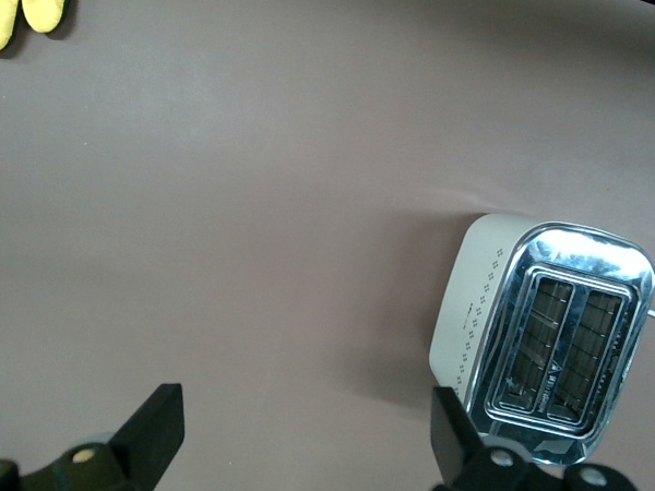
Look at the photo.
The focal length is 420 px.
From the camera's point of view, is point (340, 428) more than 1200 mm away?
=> No
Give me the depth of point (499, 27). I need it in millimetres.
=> 544 mm
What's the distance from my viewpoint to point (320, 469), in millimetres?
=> 626 mm
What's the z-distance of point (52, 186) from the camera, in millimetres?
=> 571 mm
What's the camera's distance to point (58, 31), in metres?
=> 0.545 m
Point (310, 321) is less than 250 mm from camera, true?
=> No
